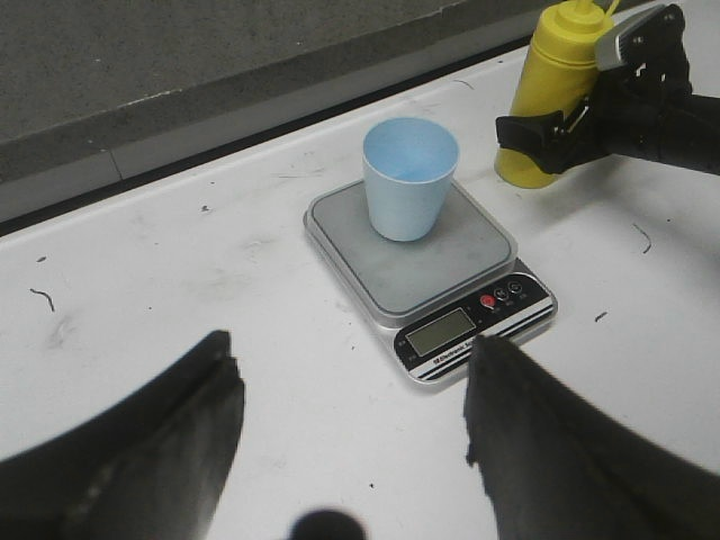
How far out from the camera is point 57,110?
477mm

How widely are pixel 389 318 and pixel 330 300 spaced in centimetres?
6.9

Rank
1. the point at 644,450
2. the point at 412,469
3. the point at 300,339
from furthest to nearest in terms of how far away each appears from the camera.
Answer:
the point at 300,339
the point at 412,469
the point at 644,450

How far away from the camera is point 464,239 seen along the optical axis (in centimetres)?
47.4

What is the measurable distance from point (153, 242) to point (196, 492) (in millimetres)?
449

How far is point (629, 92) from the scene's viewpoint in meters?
0.440

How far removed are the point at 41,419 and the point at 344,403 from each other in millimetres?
220

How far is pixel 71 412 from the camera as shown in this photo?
1.338 ft

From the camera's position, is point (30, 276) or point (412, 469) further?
point (30, 276)

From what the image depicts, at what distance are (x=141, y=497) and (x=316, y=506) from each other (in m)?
0.327

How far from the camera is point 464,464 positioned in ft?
1.280

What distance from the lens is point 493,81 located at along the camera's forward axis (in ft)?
2.258

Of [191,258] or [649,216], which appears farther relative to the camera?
[649,216]

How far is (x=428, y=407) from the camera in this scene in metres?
0.415

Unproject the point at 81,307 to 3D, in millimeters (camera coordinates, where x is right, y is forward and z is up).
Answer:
(-233, 465, -52)

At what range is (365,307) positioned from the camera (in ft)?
1.457

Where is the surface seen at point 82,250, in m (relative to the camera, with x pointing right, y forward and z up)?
(-0.252, 0.502, -0.005)

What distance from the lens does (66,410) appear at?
408 millimetres

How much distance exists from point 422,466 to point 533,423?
326 mm

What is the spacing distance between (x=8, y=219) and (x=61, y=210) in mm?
44

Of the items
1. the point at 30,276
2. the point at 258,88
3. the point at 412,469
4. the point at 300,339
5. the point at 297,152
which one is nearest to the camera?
the point at 412,469

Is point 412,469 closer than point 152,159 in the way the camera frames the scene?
Yes

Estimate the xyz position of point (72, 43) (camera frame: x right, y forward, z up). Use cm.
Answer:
(-28.1, 54.3, 19.7)
